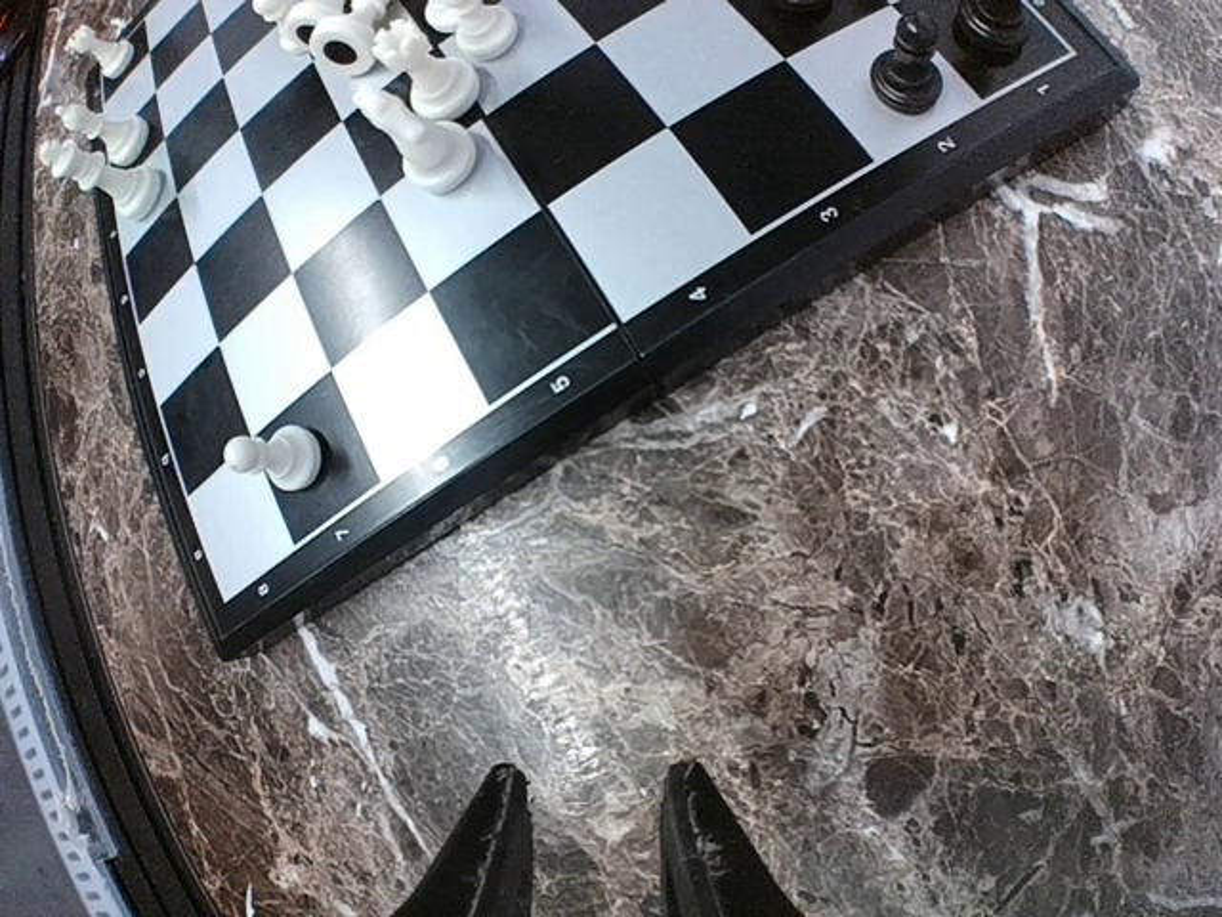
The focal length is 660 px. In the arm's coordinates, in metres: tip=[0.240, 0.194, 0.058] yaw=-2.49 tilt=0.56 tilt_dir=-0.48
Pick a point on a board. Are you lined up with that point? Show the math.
Board: at (694, 161)
Where the gripper would land: (652, 702)
Gap right in the image ≈ 0.013 m
Gap up in the image ≈ 0.116 m
Image right, in the arm's axes = (cos(yaw), sin(yaw)) = (cos(-2.49), sin(-2.49)) = (-0.795, -0.606)
Image up, in the arm's axes = (-sin(yaw), cos(yaw)) = (0.606, -0.795)
Move = gap right * image right + gap up * image up = 0.013 * (-0.795, -0.606) + 0.116 * (0.606, -0.795) = (0.060, -0.100) m
Target = tip + move = (0.240, 0.194) + (0.060, -0.100) = (0.300, 0.094) m
Distance to move = sqrt(0.060^2 + (-0.100)^2) = 0.117 m
Lined up (within 0.02 m)? 0.117 >= 0.02, so no
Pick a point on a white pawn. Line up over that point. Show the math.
White pawn: at (291, 457)
Where the gripper would land: (652, 702)
Gap right in the image ≈ -0.082 m
Gap up in the image ≈ 0.055 m
Image right, in the arm's axes = (cos(yaw), sin(yaw)) = (cos(-2.49), sin(-2.49)) = (-0.795, -0.606)
Image up, in the arm's axes = (-sin(yaw), cos(yaw)) = (0.606, -0.795)
Move = gap right * image right + gap up * image up = -0.082 * (-0.795, -0.606) + 0.055 * (0.606, -0.795) = (0.099, 0.006) m
Target = tip + move = (0.240, 0.194) + (0.099, 0.006) = (0.339, 0.200) m
Distance to move = sqrt(0.099^2 + 0.006^2) = 0.099 m
Lined up before moving (within 0.02 m)? 0.099 >= 0.02, so no
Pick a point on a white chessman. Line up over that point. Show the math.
White chessman: at (443, 81)
Where the gripper would land: (652, 702)
Gap right in the image ≈ -0.043 m
Gap up in the image ≈ 0.143 m
Image right, in the arm's axes = (cos(yaw), sin(yaw)) = (cos(-2.49), sin(-2.49)) = (-0.795, -0.606)
Image up, in the arm's axes = (-sin(yaw), cos(yaw)) = (0.606, -0.795)
Move = gap right * image right + gap up * image up = -0.043 * (-0.795, -0.606) + 0.143 * (0.606, -0.795) = (0.121, -0.088) m
Target = tip + move = (0.240, 0.194) + (0.121, -0.088) = (0.361, 0.106) m
Distance to move = sqrt(0.121^2 + (-0.088)^2) = 0.150 m
Lined up before moving (within 0.02 m)? 0.150 >= 0.02, so no
